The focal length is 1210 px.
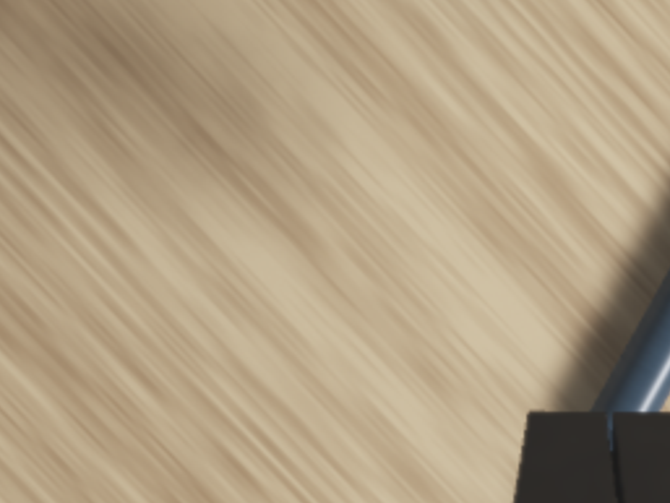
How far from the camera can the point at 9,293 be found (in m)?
0.201

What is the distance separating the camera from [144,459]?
0.202m

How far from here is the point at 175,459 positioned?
0.202 metres

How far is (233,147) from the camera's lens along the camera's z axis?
0.634 feet
